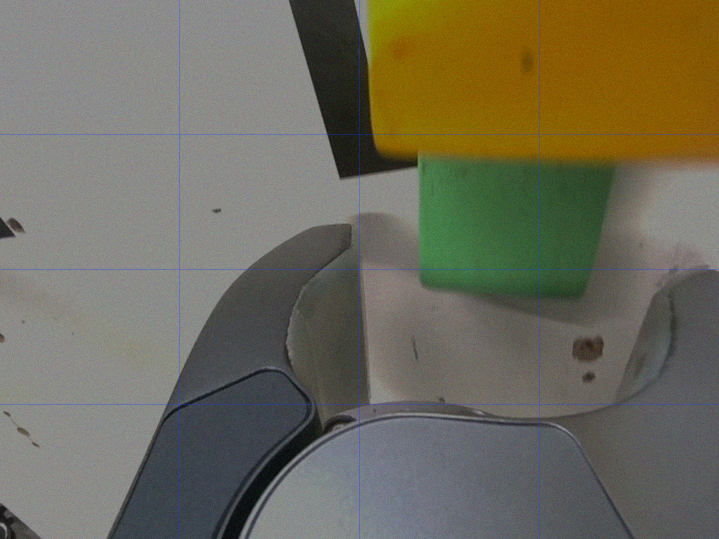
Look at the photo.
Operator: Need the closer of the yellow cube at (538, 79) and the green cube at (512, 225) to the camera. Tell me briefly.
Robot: the yellow cube
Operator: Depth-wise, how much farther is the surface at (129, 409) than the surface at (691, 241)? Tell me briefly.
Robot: Approximately 0.146 m.
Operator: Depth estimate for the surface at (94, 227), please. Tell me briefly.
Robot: Depth: 0.191 m.
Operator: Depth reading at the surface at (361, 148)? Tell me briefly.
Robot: About 0.139 m.
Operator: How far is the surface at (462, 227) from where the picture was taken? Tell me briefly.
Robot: About 0.106 m from the camera.
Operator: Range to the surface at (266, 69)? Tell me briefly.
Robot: Roughly 0.133 m from the viewpoint.
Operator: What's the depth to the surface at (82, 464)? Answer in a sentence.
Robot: The camera is 0.344 m from the surface at (82, 464).
